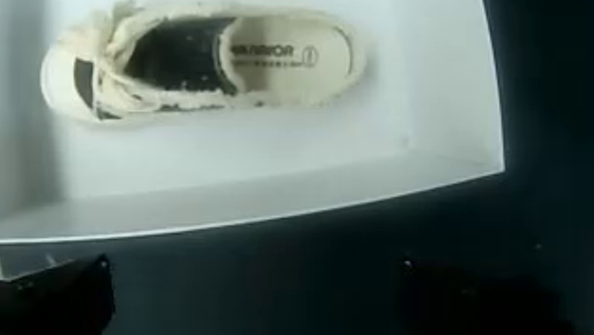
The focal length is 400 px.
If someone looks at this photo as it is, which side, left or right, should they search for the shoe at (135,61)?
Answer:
left
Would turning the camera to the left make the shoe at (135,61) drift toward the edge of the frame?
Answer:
no
